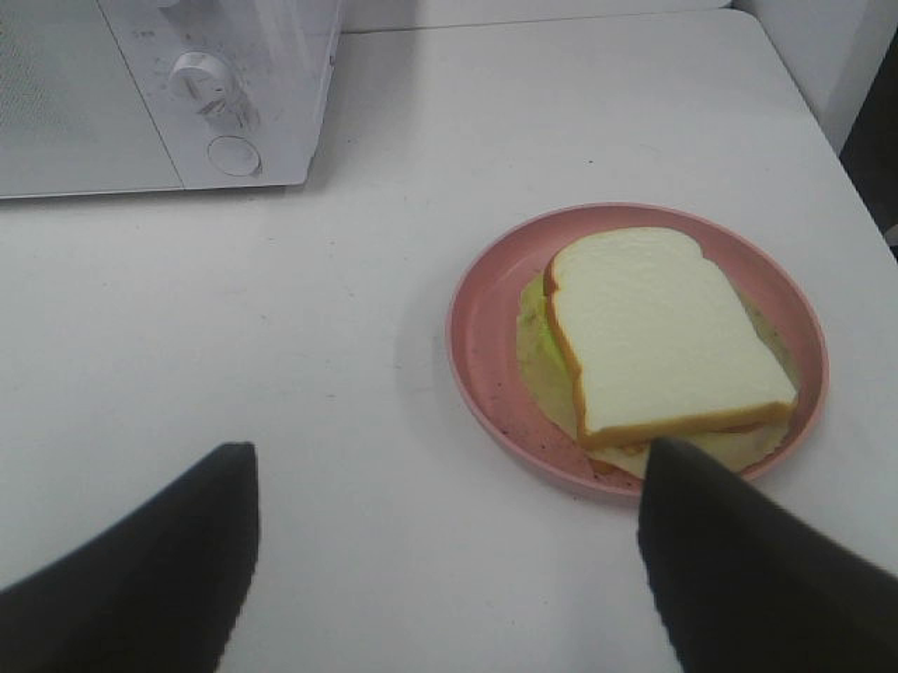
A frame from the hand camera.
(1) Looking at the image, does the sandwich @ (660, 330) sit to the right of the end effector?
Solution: Yes.
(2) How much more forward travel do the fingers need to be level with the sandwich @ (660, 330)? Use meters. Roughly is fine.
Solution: 0.24 m.
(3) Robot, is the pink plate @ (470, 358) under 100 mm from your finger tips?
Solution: No.
